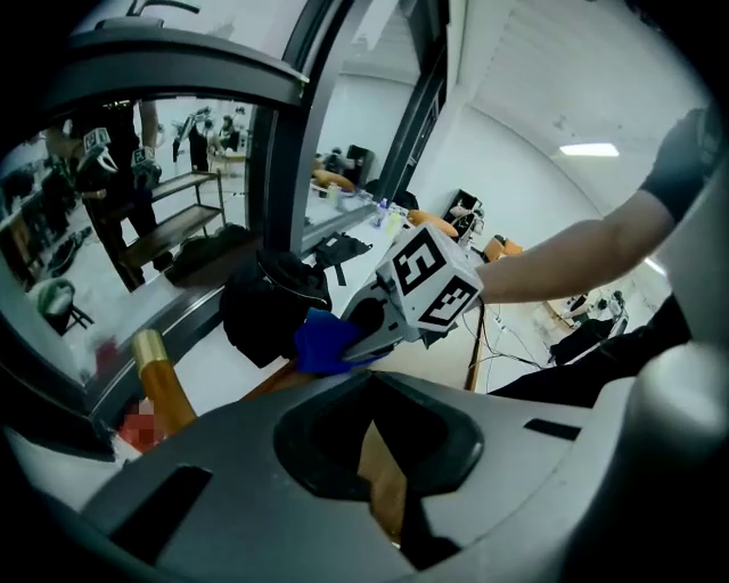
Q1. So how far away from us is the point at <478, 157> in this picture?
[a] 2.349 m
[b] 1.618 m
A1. [a] 2.349 m

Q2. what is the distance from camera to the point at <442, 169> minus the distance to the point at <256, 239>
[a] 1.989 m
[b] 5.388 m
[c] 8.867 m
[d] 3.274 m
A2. [a] 1.989 m

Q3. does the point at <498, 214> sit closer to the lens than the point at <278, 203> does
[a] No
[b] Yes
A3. [a] No

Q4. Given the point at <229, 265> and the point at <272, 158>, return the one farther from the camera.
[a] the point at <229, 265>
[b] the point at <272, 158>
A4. [a] the point at <229, 265>

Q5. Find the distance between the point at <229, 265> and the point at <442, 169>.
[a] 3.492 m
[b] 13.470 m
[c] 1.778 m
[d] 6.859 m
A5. [a] 3.492 m

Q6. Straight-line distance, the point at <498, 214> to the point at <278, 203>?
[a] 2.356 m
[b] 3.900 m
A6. [b] 3.900 m

